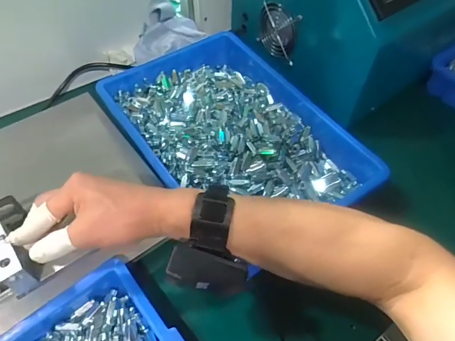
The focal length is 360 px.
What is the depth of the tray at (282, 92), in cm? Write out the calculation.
Edges: (97, 83), (389, 175)
True size ≈ 43.6 cm
Size in the image = sqrt((389 - 97)^2 + (175 - 83)^2) = 306 px
Distance from the camera = focal length * true size / size in the image = 360 * 43.6 / 306 = 51.3 cm
